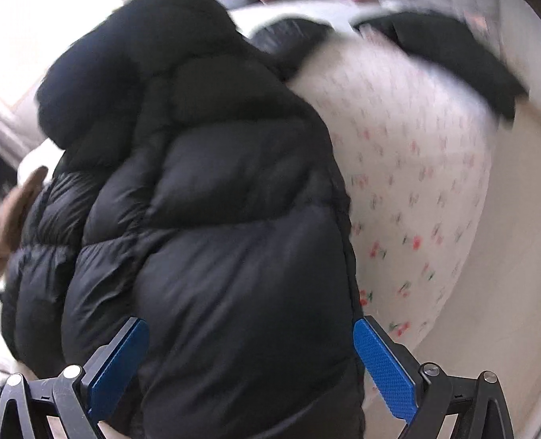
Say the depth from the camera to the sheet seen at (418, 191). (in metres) 0.199
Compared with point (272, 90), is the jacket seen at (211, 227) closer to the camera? yes
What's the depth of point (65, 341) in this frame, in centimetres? 14.7
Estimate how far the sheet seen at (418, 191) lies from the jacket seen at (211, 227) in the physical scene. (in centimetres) 18.5
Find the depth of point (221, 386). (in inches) 3.8
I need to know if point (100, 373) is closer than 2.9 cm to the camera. no
